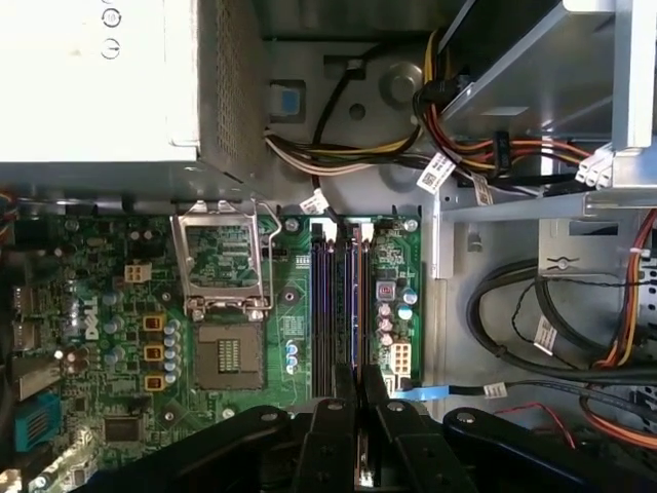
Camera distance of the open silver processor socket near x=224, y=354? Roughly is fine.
25 centimeters
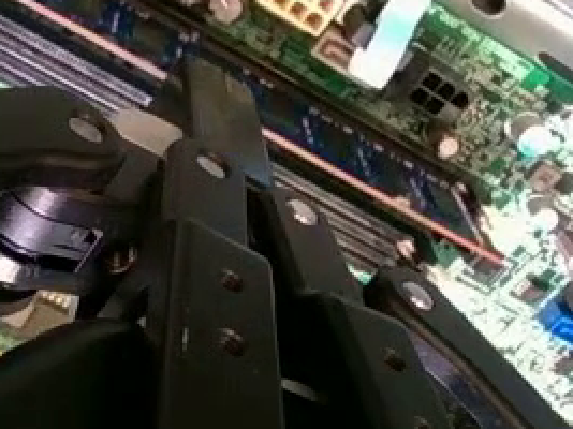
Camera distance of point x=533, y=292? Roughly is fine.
25 centimeters
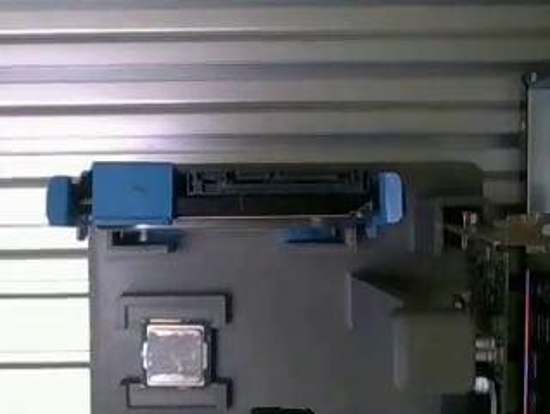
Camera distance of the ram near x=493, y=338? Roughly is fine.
31 centimeters
